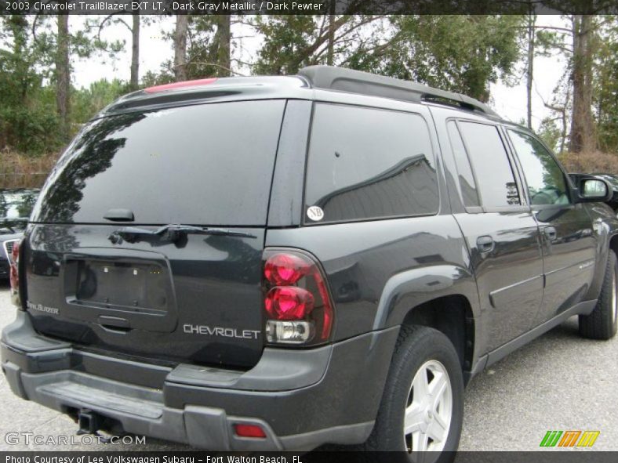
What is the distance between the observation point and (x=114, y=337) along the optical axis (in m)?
2.56

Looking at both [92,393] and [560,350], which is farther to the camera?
[560,350]

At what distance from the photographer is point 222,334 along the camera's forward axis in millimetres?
2276

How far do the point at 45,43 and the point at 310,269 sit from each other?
26564mm

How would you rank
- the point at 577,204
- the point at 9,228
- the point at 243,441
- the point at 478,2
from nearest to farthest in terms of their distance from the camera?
the point at 243,441, the point at 577,204, the point at 9,228, the point at 478,2

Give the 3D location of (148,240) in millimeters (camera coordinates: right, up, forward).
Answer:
(-681, -37, 2418)

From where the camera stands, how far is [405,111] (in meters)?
2.99

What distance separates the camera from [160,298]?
2420mm

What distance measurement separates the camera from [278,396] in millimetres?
2108

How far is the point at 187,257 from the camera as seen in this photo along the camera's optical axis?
233 centimetres

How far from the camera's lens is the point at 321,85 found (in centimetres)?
261

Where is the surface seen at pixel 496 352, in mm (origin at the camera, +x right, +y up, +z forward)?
(1118, -726, 3406)

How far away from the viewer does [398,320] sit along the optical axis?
2457 millimetres

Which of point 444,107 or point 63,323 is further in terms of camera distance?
point 444,107

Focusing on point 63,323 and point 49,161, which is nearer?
point 63,323

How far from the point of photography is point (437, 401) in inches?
109

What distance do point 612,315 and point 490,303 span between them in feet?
8.67

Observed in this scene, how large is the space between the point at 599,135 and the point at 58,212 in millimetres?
30109

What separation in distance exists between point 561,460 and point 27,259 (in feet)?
9.86

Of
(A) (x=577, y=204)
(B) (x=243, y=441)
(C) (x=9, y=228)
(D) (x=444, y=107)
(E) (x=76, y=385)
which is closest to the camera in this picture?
(B) (x=243, y=441)

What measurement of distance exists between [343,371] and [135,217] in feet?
3.67

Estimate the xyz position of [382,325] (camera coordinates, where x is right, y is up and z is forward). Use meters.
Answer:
(0.31, -0.39, 2.38)

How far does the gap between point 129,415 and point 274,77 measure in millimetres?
1595
